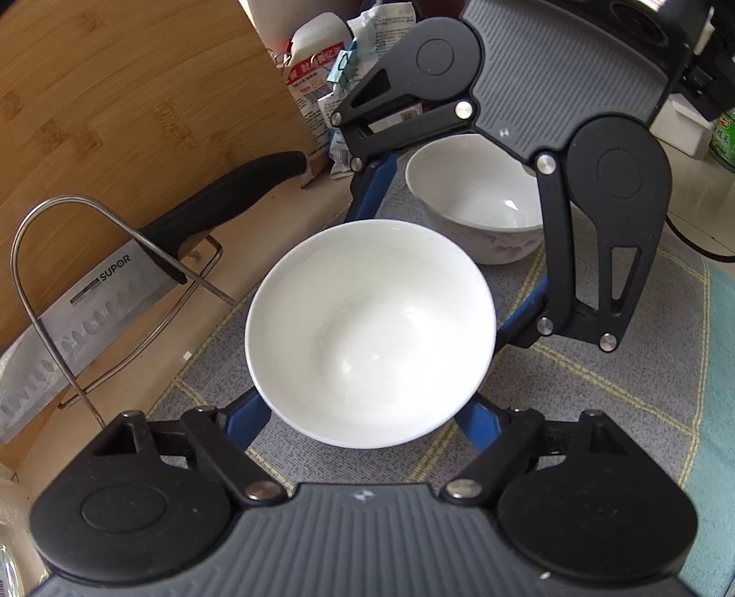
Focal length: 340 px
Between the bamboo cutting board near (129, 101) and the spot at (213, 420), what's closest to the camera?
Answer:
spot at (213, 420)
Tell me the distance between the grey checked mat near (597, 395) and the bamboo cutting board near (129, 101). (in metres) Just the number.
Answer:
0.338
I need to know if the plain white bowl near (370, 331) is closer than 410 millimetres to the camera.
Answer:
Yes.
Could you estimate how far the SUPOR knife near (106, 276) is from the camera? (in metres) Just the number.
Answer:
0.160
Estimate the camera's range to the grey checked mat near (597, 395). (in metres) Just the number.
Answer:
0.163
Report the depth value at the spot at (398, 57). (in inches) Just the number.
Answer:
4.9
